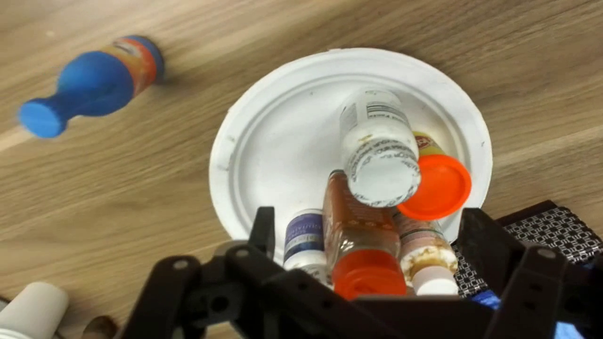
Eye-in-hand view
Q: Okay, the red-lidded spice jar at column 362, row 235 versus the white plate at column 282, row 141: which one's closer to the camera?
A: red-lidded spice jar
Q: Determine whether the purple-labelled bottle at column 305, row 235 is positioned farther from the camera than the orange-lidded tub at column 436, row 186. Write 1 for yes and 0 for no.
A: 1
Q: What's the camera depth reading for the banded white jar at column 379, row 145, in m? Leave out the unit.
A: 0.186
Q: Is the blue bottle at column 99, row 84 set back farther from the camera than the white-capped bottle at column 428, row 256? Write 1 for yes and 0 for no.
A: 0
